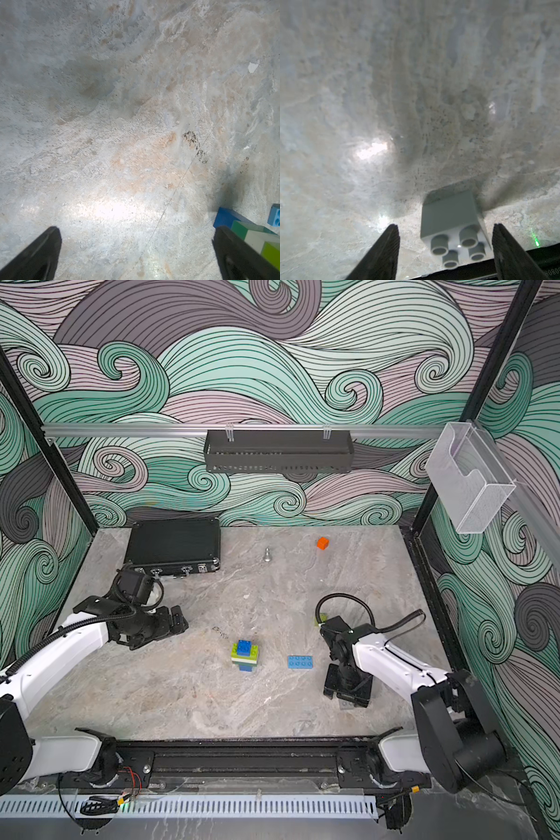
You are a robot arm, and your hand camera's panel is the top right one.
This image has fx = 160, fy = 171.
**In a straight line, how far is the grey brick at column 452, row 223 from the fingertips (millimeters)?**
19 millimeters in a straight line.

